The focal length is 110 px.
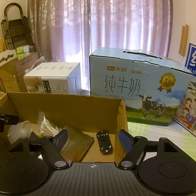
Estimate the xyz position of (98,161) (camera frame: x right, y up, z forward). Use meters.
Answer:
(0.001, -0.153, 0.243)

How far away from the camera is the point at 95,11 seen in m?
0.916

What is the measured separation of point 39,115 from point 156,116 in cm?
34.6

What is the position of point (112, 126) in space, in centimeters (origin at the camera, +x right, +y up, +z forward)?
(3.9, -7.5, 28.8)

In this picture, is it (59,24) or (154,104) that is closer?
(154,104)

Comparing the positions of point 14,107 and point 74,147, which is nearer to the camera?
point 74,147

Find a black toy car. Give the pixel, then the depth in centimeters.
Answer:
(104, 142), 26.7 centimeters

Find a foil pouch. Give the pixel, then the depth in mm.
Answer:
(77, 140), 255 mm

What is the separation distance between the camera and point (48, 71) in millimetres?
350

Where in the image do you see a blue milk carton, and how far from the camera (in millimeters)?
(137, 89), 276 millimeters

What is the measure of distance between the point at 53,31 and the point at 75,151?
1.478 m

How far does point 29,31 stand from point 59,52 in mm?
729

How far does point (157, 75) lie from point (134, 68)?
2.40 inches

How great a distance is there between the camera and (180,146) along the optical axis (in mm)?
258

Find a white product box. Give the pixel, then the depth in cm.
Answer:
(54, 81), 32.2 cm

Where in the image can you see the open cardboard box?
(63, 103)

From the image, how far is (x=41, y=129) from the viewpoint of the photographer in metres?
0.283

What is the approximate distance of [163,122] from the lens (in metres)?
0.319

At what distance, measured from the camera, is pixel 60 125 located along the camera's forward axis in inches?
12.13

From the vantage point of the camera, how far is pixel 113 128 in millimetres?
291

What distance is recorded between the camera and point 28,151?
0.060 meters

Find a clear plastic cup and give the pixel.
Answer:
[19,132]

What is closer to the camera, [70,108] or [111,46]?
[70,108]
